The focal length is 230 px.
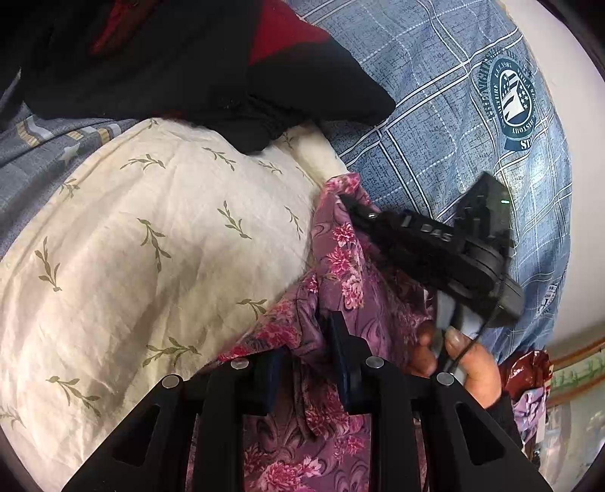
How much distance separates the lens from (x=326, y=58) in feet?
0.542

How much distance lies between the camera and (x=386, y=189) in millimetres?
298

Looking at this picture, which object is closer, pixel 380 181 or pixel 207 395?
pixel 207 395

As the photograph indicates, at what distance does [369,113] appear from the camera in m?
0.215

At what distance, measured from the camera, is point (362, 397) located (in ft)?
0.223

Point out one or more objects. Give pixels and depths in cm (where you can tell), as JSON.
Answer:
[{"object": "blue checked bedcover", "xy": [435, 114], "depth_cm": 23.1}, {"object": "cream leaf-print pillow", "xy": [151, 235]}]

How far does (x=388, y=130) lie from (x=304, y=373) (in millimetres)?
271

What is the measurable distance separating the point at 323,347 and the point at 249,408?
5.0 centimetres

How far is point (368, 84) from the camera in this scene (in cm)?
19.2

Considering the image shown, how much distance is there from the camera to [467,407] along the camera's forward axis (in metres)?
0.050

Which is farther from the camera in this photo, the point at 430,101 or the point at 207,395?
the point at 430,101

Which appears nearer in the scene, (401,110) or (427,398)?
(427,398)

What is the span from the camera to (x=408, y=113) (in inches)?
8.97

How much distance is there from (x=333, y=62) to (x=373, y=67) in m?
0.052

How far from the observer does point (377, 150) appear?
257 millimetres

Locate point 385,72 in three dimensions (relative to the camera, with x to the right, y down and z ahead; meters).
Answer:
(0.092, -0.207, 0.189)

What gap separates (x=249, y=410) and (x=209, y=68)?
21.6 centimetres

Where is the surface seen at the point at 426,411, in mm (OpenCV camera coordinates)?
(44, 56, 61)
